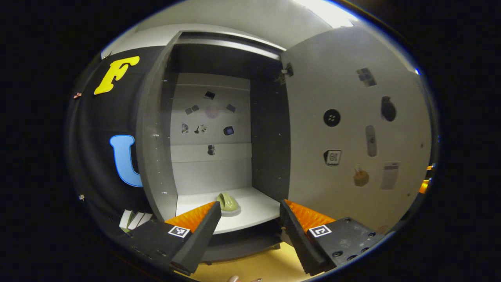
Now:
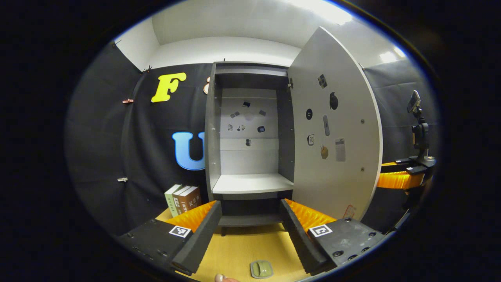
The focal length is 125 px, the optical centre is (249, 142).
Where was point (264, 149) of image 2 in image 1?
[233, 158]
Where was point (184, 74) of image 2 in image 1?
[137, 58]
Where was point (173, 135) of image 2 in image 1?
[111, 140]
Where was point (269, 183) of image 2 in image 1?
[253, 210]
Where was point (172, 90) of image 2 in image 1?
[118, 77]
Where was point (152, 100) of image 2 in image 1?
[94, 92]
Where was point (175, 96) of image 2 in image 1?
[120, 86]
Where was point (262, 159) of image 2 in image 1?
[230, 172]
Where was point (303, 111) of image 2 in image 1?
[316, 112]
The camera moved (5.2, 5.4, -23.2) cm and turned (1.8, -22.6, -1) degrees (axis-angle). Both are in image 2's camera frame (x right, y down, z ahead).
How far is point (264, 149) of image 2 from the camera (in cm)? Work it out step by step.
Match in image 1: (233, 158)
Lens distortion: small
With the camera's turn undone = (233, 158) rotated by (-1.8, 22.6, 1) degrees = (283, 163)
Parallax in x = 283 − 264 = 19 px
Pixels from centre = 283 − 249 = 34 px
Depth = (focal length × move right − pixels from centre × move ahead) / parallax = (125 × 5.2 − 34 × (-23.2)) / 19 = (650 − (-788.8)) / 19 = 1438.8 / 19 = 75.7 cm
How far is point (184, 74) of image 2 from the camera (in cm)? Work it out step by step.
Match in image 1: (137, 58)
Lens distortion: too large to triangulate
Depth ≈ 85.6 cm
